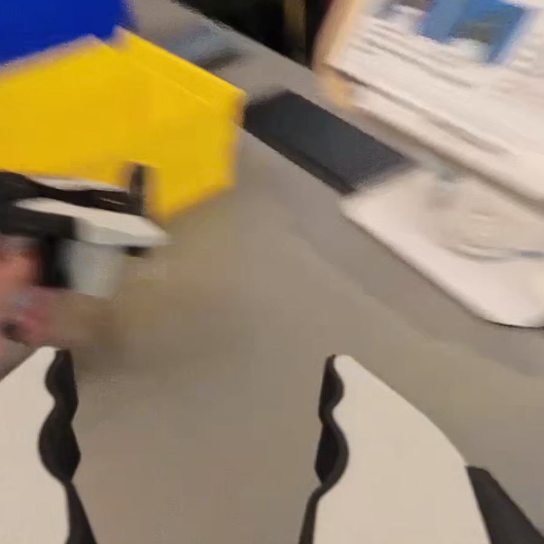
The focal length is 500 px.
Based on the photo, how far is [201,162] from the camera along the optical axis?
0.58 meters

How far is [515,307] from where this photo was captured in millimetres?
482

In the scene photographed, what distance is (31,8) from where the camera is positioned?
2.897 feet

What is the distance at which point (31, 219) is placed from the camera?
12.42 inches

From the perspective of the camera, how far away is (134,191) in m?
0.36

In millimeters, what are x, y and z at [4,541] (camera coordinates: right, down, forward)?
(-39, 39, 61)

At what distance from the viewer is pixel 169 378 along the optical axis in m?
0.40

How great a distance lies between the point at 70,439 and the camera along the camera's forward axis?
0.10 m

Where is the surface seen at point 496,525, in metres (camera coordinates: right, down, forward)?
(0.035, 0.040, 0.076)

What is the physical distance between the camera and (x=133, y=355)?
0.42 metres

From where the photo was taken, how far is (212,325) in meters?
0.45
